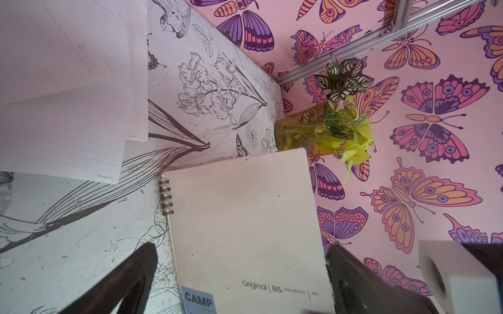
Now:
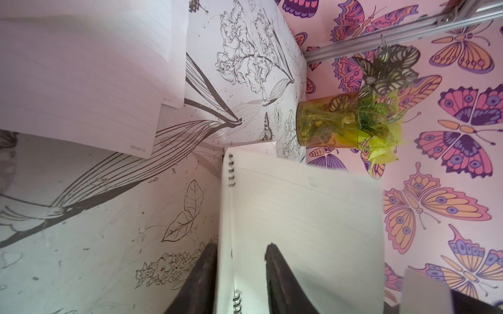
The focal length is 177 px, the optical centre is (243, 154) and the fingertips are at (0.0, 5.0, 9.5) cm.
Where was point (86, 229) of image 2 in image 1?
[64, 240]
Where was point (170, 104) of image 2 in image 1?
[135, 139]
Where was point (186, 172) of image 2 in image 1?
[155, 192]
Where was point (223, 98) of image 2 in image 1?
[187, 128]
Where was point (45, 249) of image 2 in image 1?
[31, 255]
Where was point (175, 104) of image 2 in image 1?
[139, 138]
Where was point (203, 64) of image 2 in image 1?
[165, 105]
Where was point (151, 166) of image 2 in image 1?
[120, 189]
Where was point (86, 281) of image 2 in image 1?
[65, 283]
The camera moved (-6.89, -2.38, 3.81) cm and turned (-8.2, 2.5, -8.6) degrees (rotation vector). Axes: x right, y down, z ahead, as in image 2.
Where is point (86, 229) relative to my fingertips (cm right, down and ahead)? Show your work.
Match in image 1: (64, 240)
Lens distortion: small
Without the rotation = (64, 240) rotated by (8.2, -2.5, 8.6) degrees = (48, 186)
Disparity in y = 186 - 229 = -43 px
Pixels from centre = 186 - 154 = 32 px
Depth = (focal length × move down - pixels from centre × move ahead) / disparity = (177 × (-2.38) - 32 × 3.81) / (-43) = (-421.26 - 121.92) / (-43) = -543.18 / (-43) = 12.6 cm
Right of the camera ≈ -11.2 cm
Down from the camera ≈ 5.0 cm
From the fingertips = (right, down, depth) - fingertips = (-11.2, 5.0, 12.6) - (0.0, 5.0, 9.5) = (-11.2, 0.0, 3.1) cm
Between the fingers? no
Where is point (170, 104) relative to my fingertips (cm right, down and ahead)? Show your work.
Match in image 1: (135, 139)
Lens distortion: small
Without the rotation = (135, 139) rotated by (8.2, -2.5, 8.6) degrees = (126, 95)
Disparity in x = 126 - 170 = -44 px
Pixels from centre = 126 - 243 = -117 px
Depth = (focal length × move right - pixels from centre × move ahead) / disparity = (177 × (-6.89) - (-117) × 3.81) / (-44) = (-1219.53 - (-445.77)) / (-44) = -773.76 / (-44) = 17.6 cm
Right of the camera ≈ -7.3 cm
Down from the camera ≈ -4.6 cm
From the fingertips = (right, down, depth) - fingertips = (-7.3, -4.6, 17.6) - (0.0, 5.0, 9.5) = (-7.3, -9.6, 8.1) cm
Between the fingers? no
